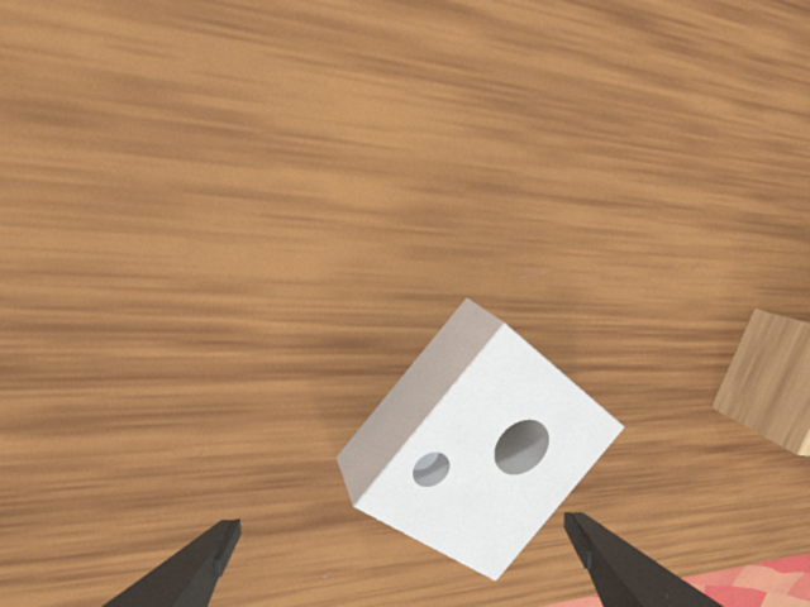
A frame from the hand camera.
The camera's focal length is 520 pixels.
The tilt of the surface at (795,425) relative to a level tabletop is 90°.
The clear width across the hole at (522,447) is 0.02 meters.
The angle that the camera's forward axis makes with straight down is 25°.
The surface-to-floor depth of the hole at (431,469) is 0.01 meters.
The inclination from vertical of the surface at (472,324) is 0°.
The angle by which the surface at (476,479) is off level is 0°.
